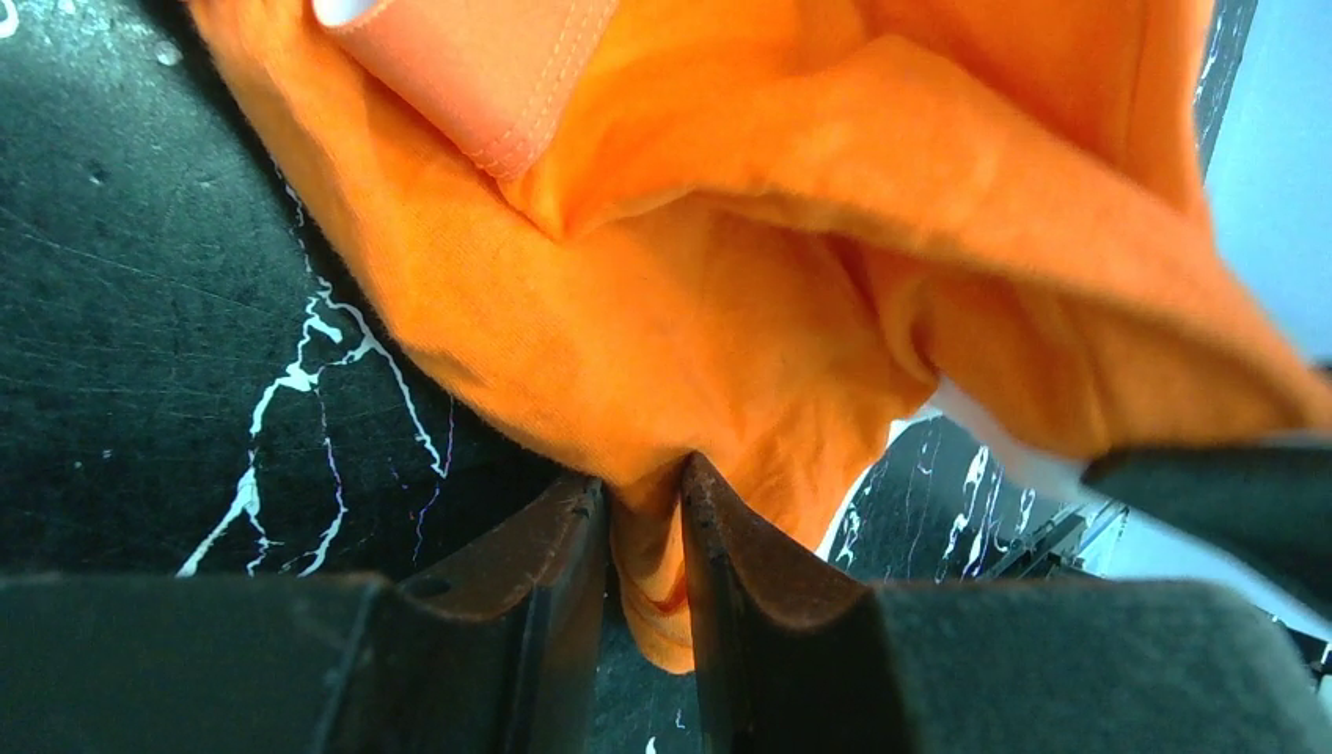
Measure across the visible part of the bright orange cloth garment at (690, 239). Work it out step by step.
Physical size ~ 12.8 cm
Endpoints: (404, 347), (1201, 48)
Size in the image = sqrt((1201 - 404)**2 + (347 - 48)**2) = 851 px
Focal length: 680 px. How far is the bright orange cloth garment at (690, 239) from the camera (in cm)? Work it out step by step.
Depth = focal length * physical size / size in the image = 680 * 12.8 / 851 = 10.2 cm
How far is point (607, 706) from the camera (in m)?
0.178
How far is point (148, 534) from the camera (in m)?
0.094
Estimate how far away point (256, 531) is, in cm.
10.4
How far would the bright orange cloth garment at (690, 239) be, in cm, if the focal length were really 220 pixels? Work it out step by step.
Depth = focal length * physical size / size in the image = 220 * 12.8 / 851 = 3.3 cm
